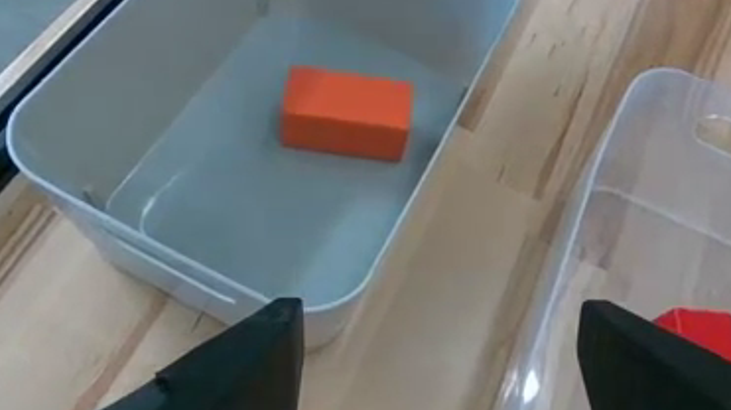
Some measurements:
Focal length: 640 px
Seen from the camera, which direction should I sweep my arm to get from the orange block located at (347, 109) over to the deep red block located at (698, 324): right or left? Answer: Right
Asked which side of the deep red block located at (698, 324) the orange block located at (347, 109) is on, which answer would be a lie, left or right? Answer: Right
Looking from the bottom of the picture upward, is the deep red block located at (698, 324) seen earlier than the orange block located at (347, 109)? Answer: Yes
